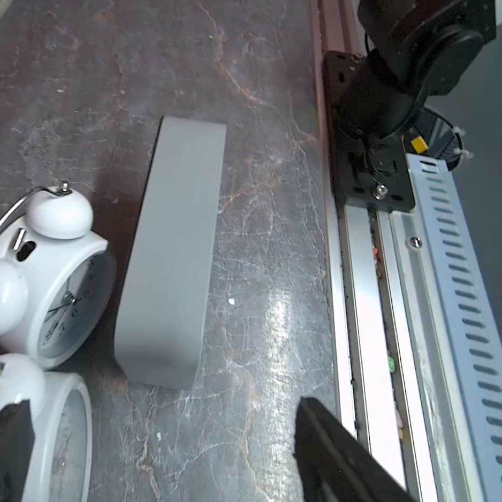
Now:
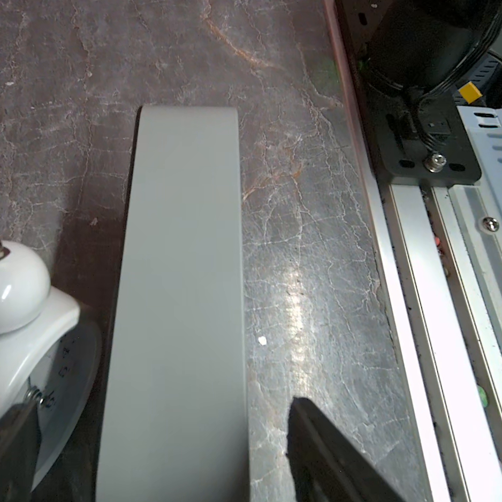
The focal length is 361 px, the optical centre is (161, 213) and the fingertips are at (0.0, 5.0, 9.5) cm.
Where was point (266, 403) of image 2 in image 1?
[229, 344]
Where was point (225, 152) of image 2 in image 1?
[213, 152]
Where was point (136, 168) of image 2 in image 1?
[155, 159]
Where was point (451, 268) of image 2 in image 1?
[383, 272]
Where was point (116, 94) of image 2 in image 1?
[142, 110]
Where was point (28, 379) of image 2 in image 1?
[70, 277]
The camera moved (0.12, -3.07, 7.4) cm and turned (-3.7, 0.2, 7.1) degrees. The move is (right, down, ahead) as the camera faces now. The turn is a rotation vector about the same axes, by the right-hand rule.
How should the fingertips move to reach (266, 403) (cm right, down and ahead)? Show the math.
Match in image 1: (229, 344)
Lens distortion: small
Corrected for the turn = (229, 344) rotated by (3.7, -0.2, -7.1) degrees = (240, 309)
Shift in y = 309 - 403 = -94 px
Pixels from centre = 309 - 213 = 96 px
Depth = (focal length × move down - pixels from centre × move ahead) / shift = (361 × (-3.07) - 96 × 7.4) / (-94) = (-1108.27 - 710.4) / (-94) = -1818.67 / (-94) = 19.3 cm
Right of the camera ≈ 5.7 cm
Down from the camera ≈ 9.6 cm
From the fingertips = (right, down, depth) - fingertips = (5.7, 9.6, 19.3) - (0.0, 5.0, 9.5) = (5.7, 4.6, 9.8) cm
Is that point where the fingertips would close? no
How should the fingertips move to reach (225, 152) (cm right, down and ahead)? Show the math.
Match in image 1: (213, 152)
Lens distortion: small
Corrected for the turn = (213, 152) rotated by (3.7, -0.2, -7.1) degrees = (203, 122)
Shift in y = 122 - 152 = -30 px
Pixels from centre = 122 - 213 = -91 px
Depth = (focal length × move down - pixels from centre × move ahead) / shift = (361 × (-3.07) - (-91) × 7.4) / (-30) = (-1108.27 - (-673.4)) / (-30) = -434.87 / (-30) = 14.5 cm
Right of the camera ≈ 2.6 cm
Down from the camera ≈ -2.3 cm
From the fingertips = (right, down, depth) - fingertips = (2.6, -2.3, 14.5) - (0.0, 5.0, 9.5) = (2.6, -7.3, 5.0) cm
Is that point where the fingertips would close? no
